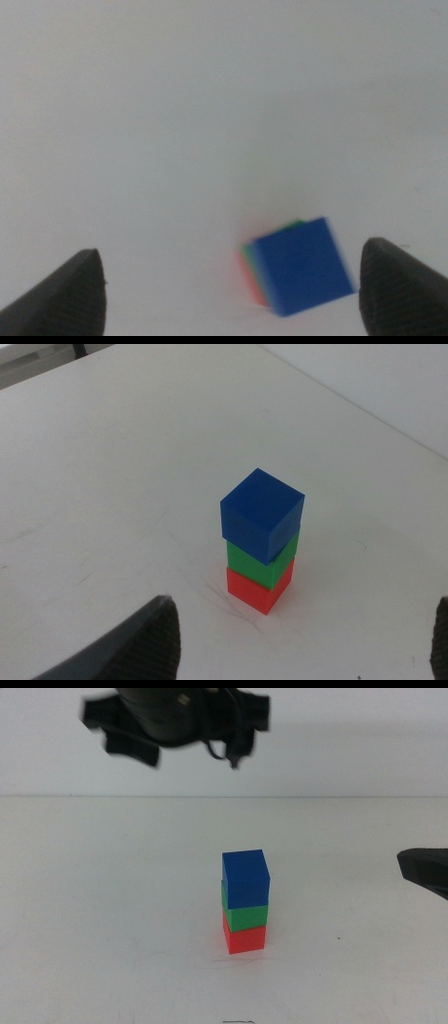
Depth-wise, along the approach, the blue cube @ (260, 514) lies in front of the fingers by 8.5 inches.
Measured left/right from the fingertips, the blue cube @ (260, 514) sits 1.1 inches left.
